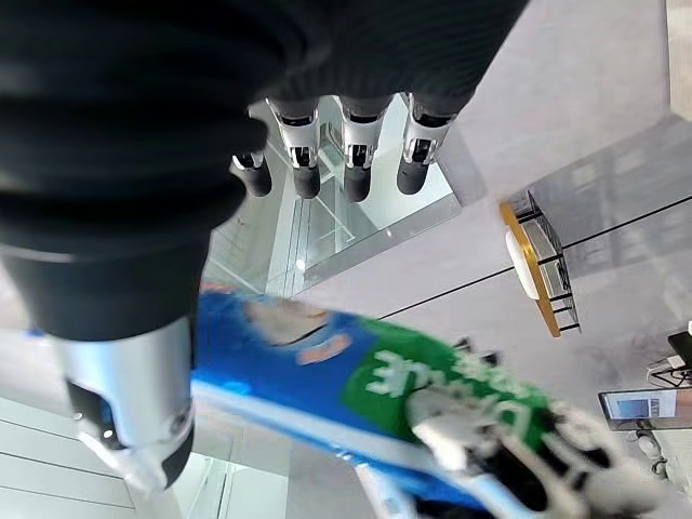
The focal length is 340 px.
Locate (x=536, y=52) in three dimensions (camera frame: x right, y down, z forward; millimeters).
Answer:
(238, -257, 395)

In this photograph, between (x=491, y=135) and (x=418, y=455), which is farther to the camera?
(x=491, y=135)

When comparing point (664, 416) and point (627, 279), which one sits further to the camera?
point (664, 416)

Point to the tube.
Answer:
(323,368)

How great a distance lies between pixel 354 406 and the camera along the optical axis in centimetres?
14.5

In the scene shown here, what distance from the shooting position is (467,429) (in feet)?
0.429

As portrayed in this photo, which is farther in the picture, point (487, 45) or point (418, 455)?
point (418, 455)

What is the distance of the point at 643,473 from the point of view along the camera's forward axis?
0.415 ft

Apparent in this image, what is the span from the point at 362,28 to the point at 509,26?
1.59 inches

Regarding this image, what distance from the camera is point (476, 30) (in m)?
0.079

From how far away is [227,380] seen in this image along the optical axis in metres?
0.158

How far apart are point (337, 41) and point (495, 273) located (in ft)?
2.256

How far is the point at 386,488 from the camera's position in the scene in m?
0.147

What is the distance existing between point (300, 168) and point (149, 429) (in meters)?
0.122

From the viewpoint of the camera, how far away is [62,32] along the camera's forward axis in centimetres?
4.3

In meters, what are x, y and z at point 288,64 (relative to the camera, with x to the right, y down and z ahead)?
(-0.009, -0.044, 0.071)

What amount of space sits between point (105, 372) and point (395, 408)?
0.356 feet

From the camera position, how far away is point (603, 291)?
2.277ft
